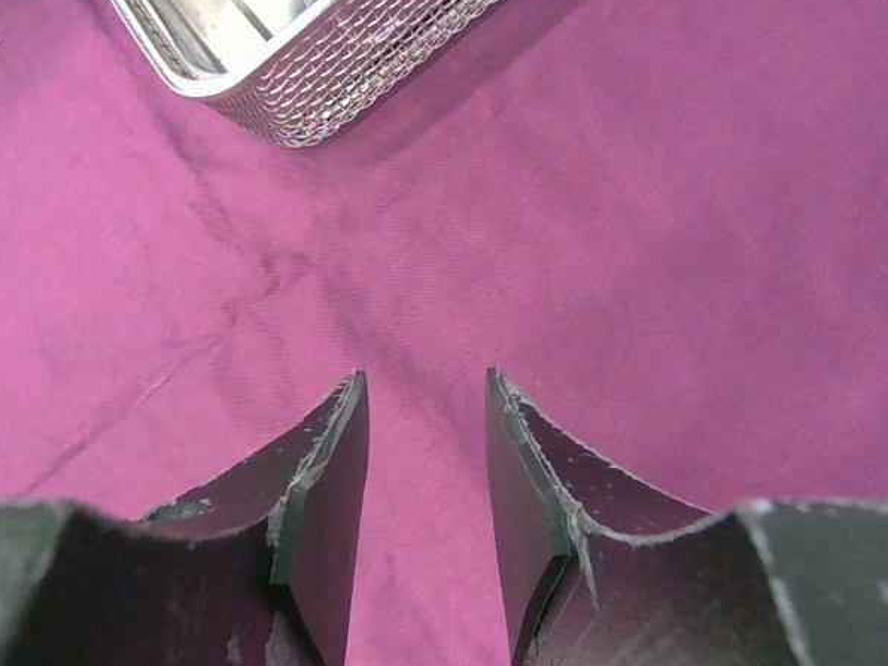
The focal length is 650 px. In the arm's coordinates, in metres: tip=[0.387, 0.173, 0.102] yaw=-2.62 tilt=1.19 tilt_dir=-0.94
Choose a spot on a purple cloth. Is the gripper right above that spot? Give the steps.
Purple cloth: pixel (696, 201)
Spot straight below the gripper: (493, 429)
Offset right in the image ≈ 0.078 m
Offset up in the image ≈ 0.079 m
Image right, in the arm's axes = (cos(yaw), sin(yaw)) = (cos(-2.62), sin(-2.62)) = (-0.867, -0.498)
Image up, in the arm's axes = (-sin(yaw), cos(yaw)) = (0.498, -0.867)
Move = offset right × image right + offset up × image up = 0.078 × (-0.867, -0.498) + 0.079 × (0.498, -0.867) = (-0.028, -0.107) m
Target = tip + move = (0.387, 0.173) + (-0.028, -0.107) = (0.359, 0.066) m
Distance to move = √((-0.028)² + (-0.107)²) = 0.111 m
Lined up (within 0.02 m)? 0.111 ≥ 0.02, so no
